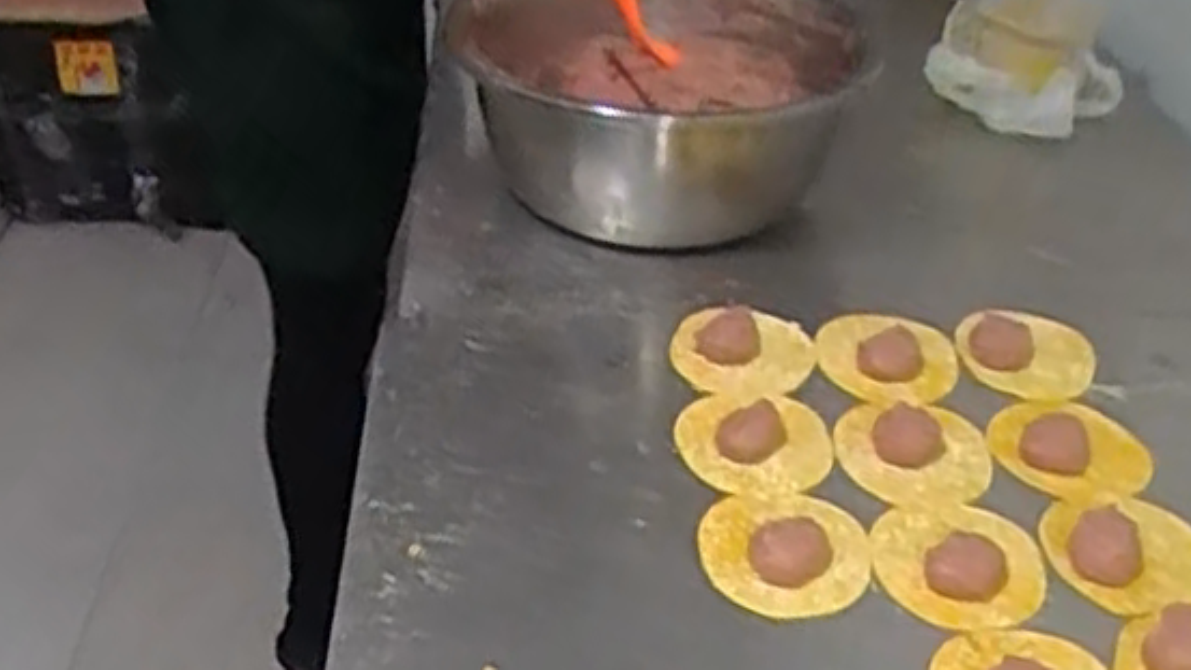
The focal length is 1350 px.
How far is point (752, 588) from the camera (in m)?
0.639
